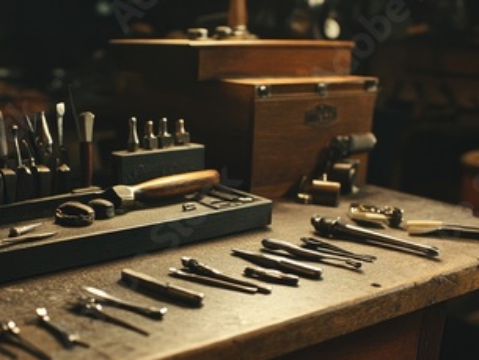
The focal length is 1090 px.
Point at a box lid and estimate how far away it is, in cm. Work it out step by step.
Pixel: (233, 58)
Endpoints: (113, 55), (349, 58)
Size in pixels = √((349 - 113)² + (58 - 55)²) = 236 px
True size ≈ 30.7 cm
Distance = focal length × true size / size in pixels = 1090 × 30.7 / 236 = 141.8 cm
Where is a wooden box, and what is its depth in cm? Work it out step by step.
Pixel: (258, 121)
Endpoints: (120, 109), (368, 131)
Size in pixels = √((368 - 120)² + (131 - 109)²) = 249 px
True size ≈ 31.7 cm
Distance = focal length × true size / size in pixels = 1090 × 31.7 / 249 = 138.8 cm
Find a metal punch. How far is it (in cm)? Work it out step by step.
Pixel: (368, 236)
Endpoints: (311, 222), (438, 253)
Size in pixels = √((438 - 311)² + (253 - 222)²) = 131 px
True size ≈ 14.7 cm
Distance = focal length × true size / size in pixels = 1090 × 14.7 / 131 = 122.3 cm
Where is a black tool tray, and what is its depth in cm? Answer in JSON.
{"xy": [63, 247], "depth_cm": 108.3}
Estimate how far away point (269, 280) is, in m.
1.084
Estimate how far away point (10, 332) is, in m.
0.953
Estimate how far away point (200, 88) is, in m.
1.383
